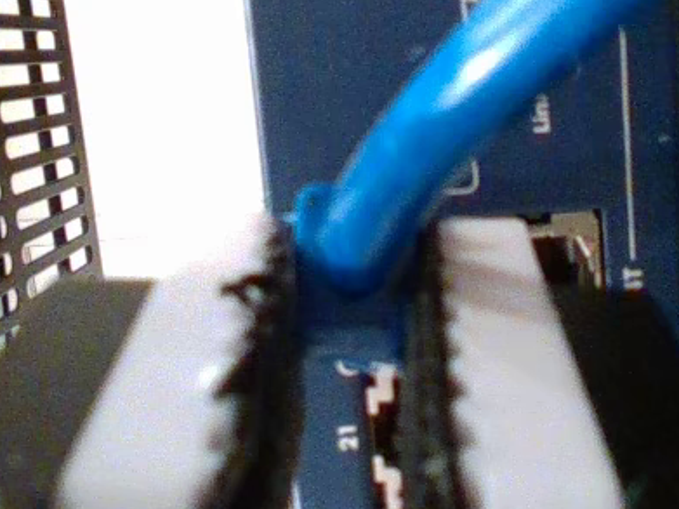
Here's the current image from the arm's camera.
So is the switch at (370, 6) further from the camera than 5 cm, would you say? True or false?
True
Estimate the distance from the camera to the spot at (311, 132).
10.8 cm
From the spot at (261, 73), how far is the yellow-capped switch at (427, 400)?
Can't see any yellow-capped switch
